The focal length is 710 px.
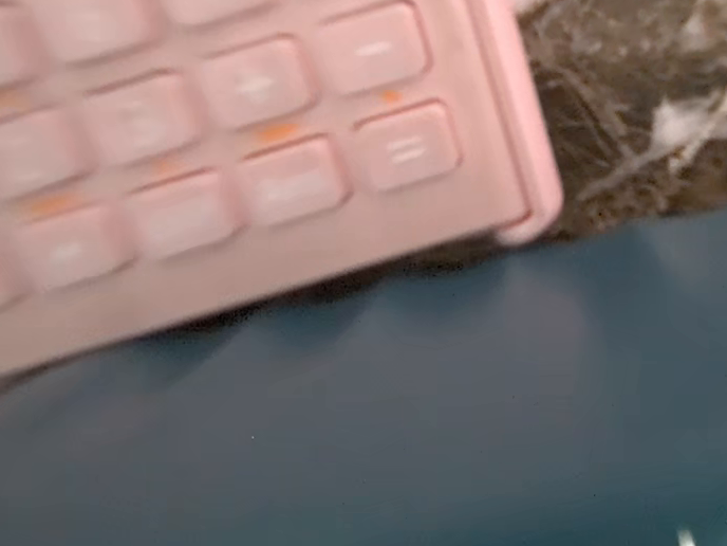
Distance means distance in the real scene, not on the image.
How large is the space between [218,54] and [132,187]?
0.056 ft

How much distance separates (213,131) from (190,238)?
12 millimetres

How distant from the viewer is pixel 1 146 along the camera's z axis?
0.09 meters

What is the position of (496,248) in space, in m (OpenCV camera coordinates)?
(0.018, -0.003, 0.094)

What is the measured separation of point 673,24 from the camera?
82 millimetres

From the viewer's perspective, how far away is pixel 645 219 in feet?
0.30

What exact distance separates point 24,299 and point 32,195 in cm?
1.2

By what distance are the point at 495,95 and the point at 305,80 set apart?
2.0 centimetres

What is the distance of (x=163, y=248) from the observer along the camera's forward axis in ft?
0.29

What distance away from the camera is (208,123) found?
8.3 cm

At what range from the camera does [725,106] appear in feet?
0.27

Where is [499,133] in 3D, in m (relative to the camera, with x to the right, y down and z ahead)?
(0.015, -0.015, 0.078)

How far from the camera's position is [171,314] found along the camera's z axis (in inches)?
3.62

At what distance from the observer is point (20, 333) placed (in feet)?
0.32

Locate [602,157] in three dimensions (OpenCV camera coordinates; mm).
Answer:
(31, -14, 90)

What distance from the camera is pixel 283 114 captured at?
3.16 inches
